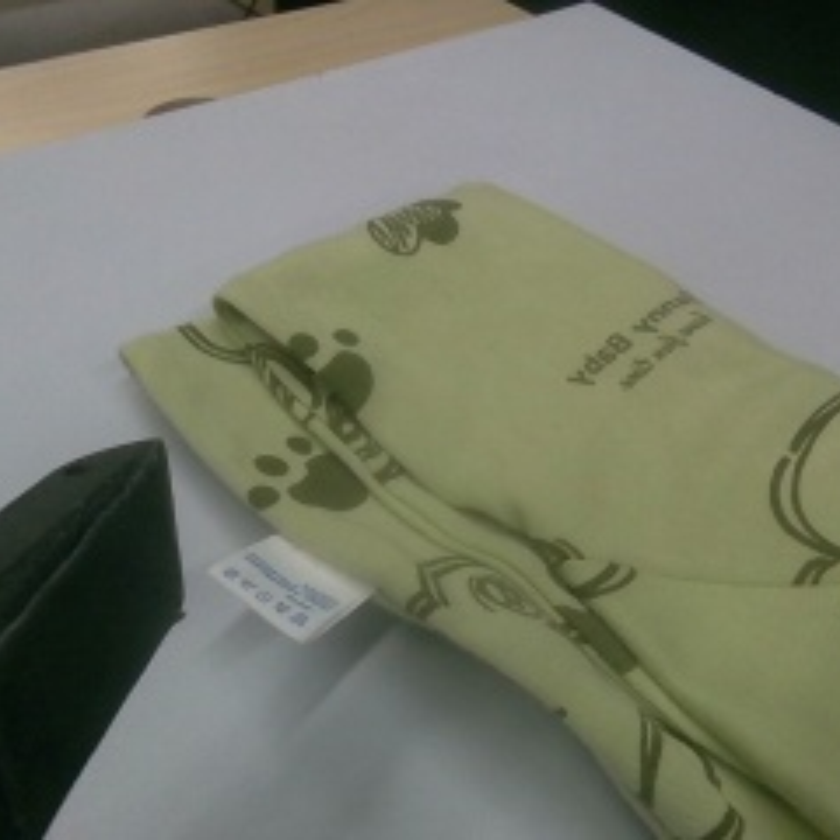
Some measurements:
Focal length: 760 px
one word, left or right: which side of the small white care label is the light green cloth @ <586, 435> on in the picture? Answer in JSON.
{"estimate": "right"}
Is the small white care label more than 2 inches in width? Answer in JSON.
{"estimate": false}
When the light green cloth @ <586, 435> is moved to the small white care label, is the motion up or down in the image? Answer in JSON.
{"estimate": "down"}
